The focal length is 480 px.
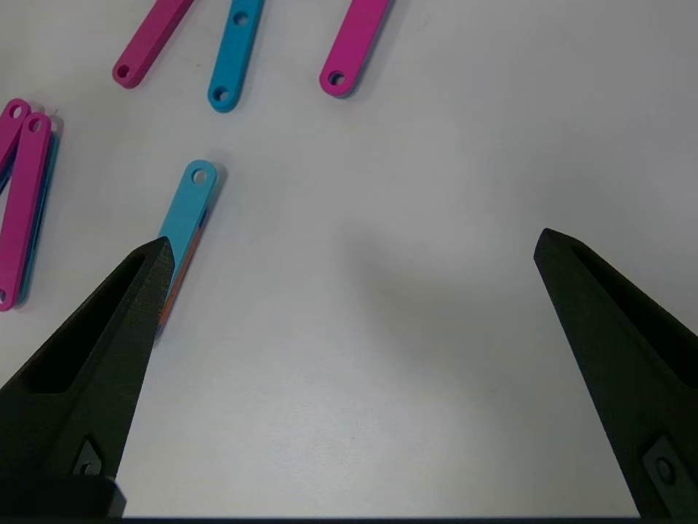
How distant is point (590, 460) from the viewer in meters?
0.225

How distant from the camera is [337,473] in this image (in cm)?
24.0

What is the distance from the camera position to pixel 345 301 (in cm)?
25.6

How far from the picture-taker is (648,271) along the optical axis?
237 millimetres

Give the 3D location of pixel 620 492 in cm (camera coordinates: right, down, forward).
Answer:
(12.3, 10.5, 22.1)

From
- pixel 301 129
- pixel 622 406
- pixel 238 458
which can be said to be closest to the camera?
pixel 622 406

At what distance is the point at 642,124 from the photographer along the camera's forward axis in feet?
0.819

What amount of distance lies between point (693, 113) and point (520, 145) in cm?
8.3

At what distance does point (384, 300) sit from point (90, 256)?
7.22 inches

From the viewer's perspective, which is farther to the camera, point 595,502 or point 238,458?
point 238,458

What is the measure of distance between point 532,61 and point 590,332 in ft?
0.688

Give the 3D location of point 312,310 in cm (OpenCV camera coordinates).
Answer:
(-2.0, 2.6, 25.7)

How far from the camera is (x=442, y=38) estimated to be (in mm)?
274

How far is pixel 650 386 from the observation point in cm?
8.3

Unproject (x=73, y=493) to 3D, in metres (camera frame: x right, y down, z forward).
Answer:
(-0.036, 0.030, 0.059)

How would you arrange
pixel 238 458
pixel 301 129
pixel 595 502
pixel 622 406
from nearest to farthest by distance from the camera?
pixel 622 406
pixel 595 502
pixel 238 458
pixel 301 129

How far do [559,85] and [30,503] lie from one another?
28.2cm

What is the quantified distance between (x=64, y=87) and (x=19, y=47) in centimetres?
5.5

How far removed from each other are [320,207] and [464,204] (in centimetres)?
7.8

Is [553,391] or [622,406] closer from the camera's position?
[622,406]

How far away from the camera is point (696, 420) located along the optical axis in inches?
2.89

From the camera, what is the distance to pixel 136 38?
296 millimetres

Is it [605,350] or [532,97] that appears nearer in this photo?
[605,350]
